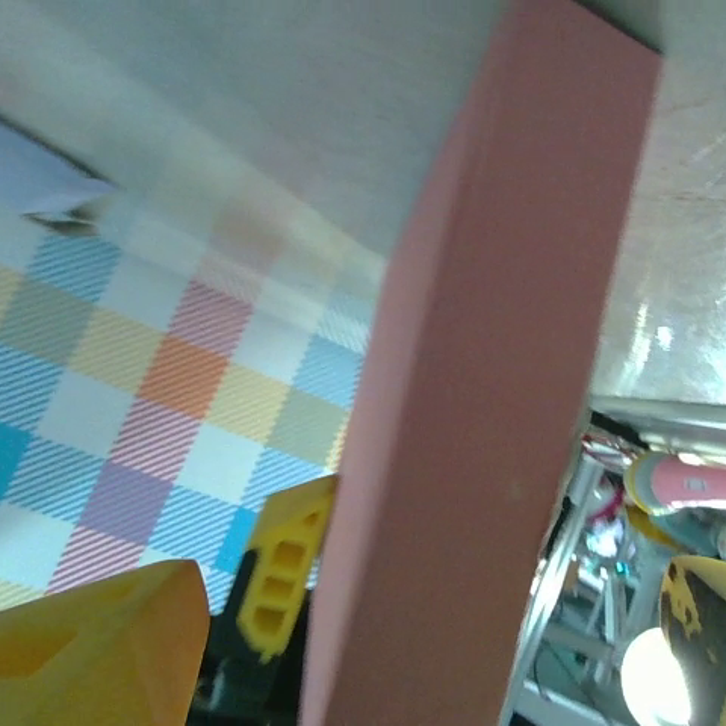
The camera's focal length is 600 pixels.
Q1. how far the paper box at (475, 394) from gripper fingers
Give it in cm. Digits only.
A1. 3.4

